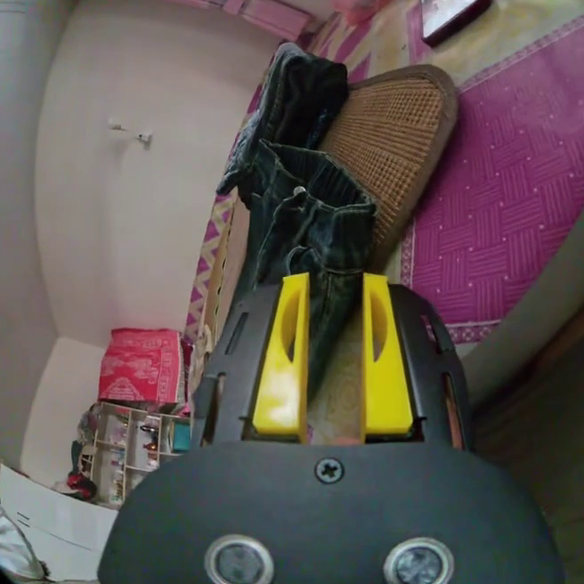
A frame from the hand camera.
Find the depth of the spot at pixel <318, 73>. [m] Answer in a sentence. From where the picture was taken, the spot at pixel <318, 73> is about 0.33 m away.
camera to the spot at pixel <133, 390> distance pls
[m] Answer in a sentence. Relative to the camera, the spot at pixel <133, 390> sits at a depth of 2.49 m.
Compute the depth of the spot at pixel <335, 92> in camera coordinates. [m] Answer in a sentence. The spot at pixel <335, 92> lies at roughly 0.35 m from the camera.
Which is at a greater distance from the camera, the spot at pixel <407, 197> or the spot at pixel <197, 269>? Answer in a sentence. Between the spot at pixel <197, 269> and the spot at pixel <407, 197>, the one that lies farther from the camera is the spot at pixel <197, 269>.
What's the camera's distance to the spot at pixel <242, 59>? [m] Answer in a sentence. By my estimate, the spot at pixel <242, 59> is 1.40 m from the camera.
